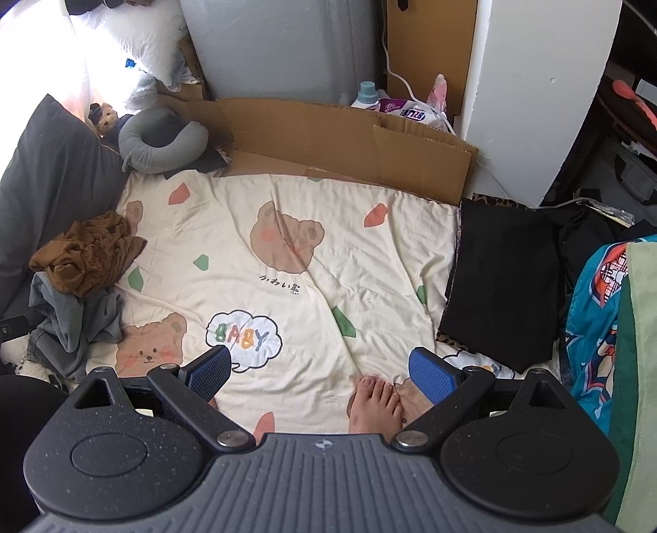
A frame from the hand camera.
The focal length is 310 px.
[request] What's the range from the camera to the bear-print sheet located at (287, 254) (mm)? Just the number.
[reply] 712
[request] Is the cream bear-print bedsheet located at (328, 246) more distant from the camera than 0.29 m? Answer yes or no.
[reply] Yes.
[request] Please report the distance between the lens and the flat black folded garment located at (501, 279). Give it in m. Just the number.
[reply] 0.532
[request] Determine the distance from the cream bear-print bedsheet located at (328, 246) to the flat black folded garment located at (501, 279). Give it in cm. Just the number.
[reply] 39.1
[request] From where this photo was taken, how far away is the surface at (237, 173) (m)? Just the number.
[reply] 0.901
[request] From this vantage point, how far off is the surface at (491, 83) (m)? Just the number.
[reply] 0.427
